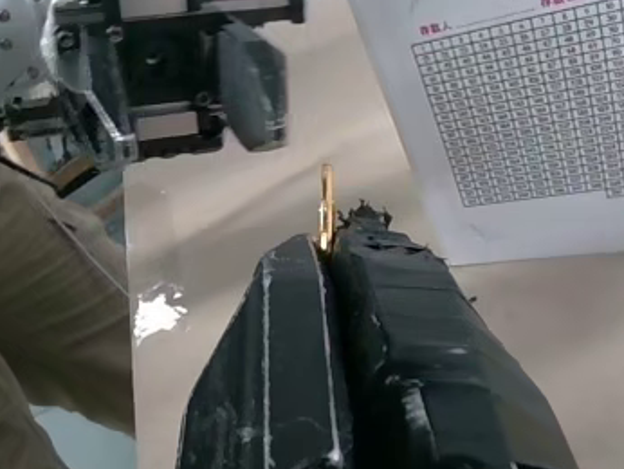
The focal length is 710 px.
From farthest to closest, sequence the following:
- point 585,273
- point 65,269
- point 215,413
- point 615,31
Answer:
point 65,269
point 585,273
point 615,31
point 215,413

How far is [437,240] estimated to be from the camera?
1.023 feet

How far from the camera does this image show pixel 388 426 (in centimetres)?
6.4

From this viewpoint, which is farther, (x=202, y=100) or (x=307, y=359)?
(x=202, y=100)

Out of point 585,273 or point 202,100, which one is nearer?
point 202,100

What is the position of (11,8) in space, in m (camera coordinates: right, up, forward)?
(-0.122, 0.092, 0.275)

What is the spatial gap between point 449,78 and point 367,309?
191 mm

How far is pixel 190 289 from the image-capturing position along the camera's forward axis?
1.148 feet

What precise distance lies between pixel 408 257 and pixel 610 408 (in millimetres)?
181

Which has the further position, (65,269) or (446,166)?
(65,269)

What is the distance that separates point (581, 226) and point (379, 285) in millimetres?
216

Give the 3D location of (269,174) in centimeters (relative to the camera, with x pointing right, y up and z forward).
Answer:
(-2.4, 3.4, 39.8)

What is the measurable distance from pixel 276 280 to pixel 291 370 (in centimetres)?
1.5

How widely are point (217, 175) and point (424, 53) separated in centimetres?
19.8

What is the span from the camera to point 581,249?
0.278m

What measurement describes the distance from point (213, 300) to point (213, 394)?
0.275m

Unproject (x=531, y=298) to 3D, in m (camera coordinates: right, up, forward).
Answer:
(0.082, -0.024, 0.276)

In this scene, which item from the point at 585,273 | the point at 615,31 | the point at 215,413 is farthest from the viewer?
the point at 585,273

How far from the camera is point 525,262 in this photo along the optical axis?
0.949ft

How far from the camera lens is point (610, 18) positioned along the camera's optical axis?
0.701 ft

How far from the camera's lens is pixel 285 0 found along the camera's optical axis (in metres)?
0.214

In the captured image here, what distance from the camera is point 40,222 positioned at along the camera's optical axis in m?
0.690

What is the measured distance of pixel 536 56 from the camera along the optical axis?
0.759ft
